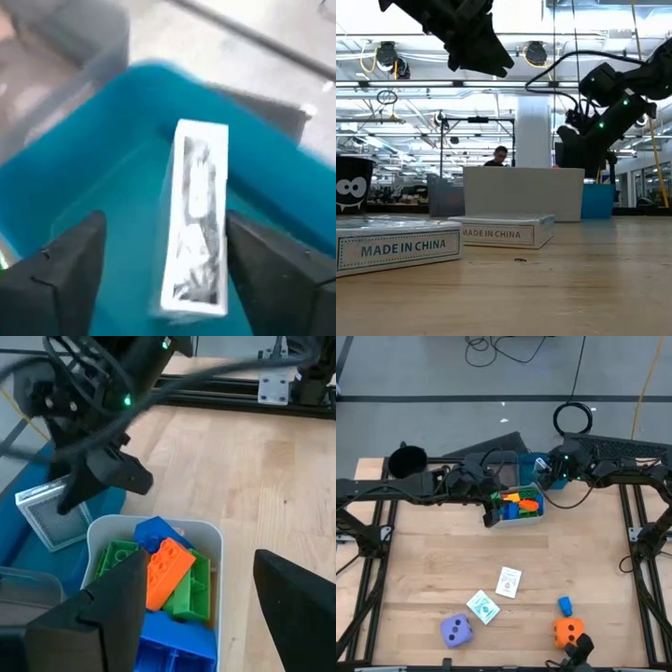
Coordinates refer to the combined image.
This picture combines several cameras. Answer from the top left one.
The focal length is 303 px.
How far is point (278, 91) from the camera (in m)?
1.307
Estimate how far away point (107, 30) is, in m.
0.193
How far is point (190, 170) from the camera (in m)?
0.104
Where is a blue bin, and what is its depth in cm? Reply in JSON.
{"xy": [300, 225], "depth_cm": 16.7}
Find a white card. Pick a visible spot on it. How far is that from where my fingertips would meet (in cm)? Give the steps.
Where the fingertips would meet: at (162, 222), depth ≈ 10.9 cm
White card: at (194, 219), depth ≈ 9.6 cm
Forward = object depth - fingertip depth = 9.6 - 10.9 = -1.3 cm
Right of the fingertips ≈ 0.9 cm
Down from the fingertips ≈ -0.3 cm
Total distance = √(forward² + right² + down²) = √((-1.3)² + 0.9² + (-0.3)²) = 1.6 cm
